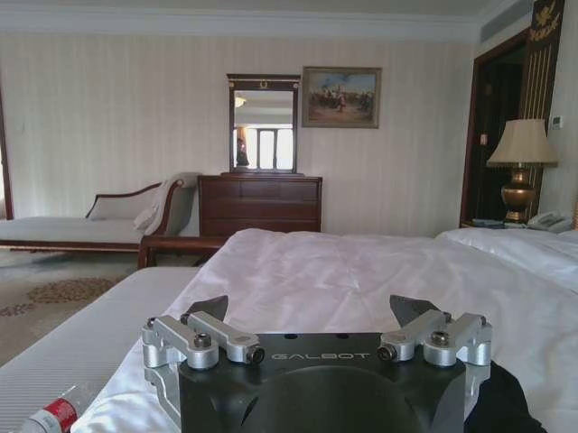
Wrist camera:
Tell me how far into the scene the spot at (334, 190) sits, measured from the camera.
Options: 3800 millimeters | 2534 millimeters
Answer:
3800 millimeters
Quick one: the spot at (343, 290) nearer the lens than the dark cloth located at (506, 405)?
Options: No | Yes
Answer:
No
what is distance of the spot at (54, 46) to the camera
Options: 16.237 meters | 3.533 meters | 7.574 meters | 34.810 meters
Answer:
3.533 meters
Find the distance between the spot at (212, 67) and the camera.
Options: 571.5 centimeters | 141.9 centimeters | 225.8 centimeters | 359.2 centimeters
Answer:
359.2 centimeters
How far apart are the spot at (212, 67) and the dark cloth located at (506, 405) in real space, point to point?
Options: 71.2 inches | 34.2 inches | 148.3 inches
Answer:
148.3 inches
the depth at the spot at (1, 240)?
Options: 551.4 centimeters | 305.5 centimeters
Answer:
305.5 centimeters
